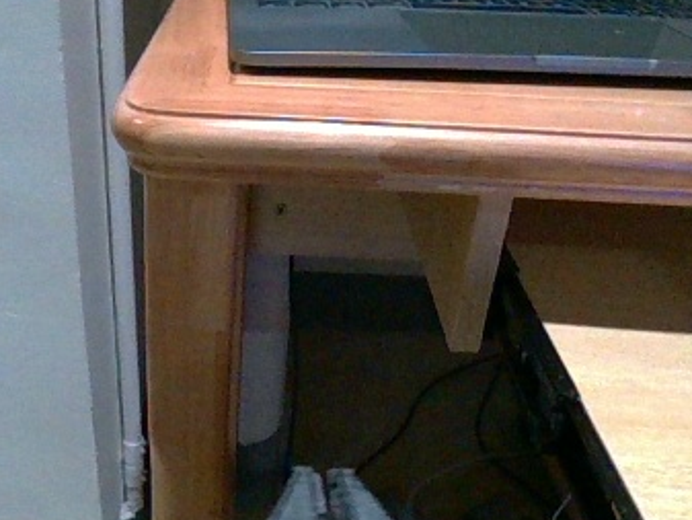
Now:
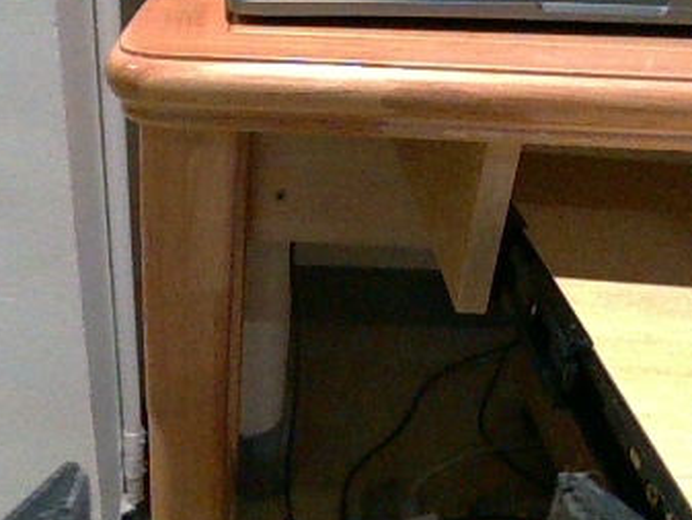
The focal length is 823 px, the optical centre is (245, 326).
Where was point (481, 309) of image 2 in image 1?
[474, 348]
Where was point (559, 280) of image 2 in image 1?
[549, 327]
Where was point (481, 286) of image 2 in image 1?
[474, 329]
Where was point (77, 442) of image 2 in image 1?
[78, 453]
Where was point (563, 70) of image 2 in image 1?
[554, 129]
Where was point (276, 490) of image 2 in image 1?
[273, 497]
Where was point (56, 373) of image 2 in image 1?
[58, 386]
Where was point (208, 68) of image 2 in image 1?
[211, 125]
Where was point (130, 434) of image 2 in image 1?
[130, 444]
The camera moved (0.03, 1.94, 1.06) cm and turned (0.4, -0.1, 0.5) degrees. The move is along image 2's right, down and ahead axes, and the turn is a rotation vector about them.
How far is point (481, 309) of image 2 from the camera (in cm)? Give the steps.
Match in image 1: (474, 348)
Lens distortion: small
Corrected for the turn = (474, 348) rotated by (-0.4, 0.1, -0.5) degrees = (476, 352)
Disparity in y = 352 - 309 = 43 px
Pixels from centre = 352 - 326 = 26 px
Depth = (focal length * move down - pixels from centre * move ahead) / disparity = (823 * 1.94 - 26 * 1.06) / 43 = (1596.62 - 27.56) / 43 = 1569.06 / 43 = 36.5 cm
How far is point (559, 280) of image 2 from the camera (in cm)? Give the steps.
Match in image 1: (549, 327)
Lens distortion: small
Corrected for the turn = (549, 327) rotated by (-0.4, 0.1, -0.5) degrees = (551, 330)
Disparity in y = 330 - 280 = 50 px
Pixels from centre = 330 - 326 = 4 px
Depth = (focal length * move down - pixels from centre * move ahead) / disparity = (823 * 1.94 - 4 * 1.06) / 50 = (1596.62 - 4.24) / 50 = 1592.38 / 50 = 31.8 cm
